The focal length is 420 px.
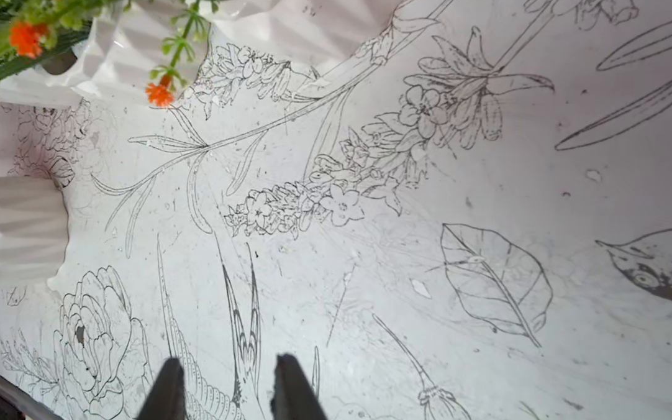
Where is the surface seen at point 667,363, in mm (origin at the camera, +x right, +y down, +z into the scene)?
(103, 44, 178)

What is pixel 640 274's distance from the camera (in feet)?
0.585

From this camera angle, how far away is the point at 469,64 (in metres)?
0.192

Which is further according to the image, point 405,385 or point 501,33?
point 405,385

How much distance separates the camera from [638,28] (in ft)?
0.558

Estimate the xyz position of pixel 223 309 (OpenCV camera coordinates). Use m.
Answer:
(-0.070, 0.057, 0.259)

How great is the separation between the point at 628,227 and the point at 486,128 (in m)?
0.054

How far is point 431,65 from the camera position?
19.8cm

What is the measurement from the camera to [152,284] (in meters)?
0.287

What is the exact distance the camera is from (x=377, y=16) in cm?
19.1

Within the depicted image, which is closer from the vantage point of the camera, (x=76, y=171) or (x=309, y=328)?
(x=309, y=328)

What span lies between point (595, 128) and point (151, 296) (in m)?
0.261

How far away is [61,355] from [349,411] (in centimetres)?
27.3

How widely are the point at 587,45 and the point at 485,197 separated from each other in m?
0.062

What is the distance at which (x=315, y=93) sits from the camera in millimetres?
222

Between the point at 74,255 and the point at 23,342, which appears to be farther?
the point at 23,342

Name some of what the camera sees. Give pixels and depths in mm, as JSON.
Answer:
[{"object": "bird-printed tabletop", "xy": [480, 102], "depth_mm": 192}]

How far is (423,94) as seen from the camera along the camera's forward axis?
201 mm
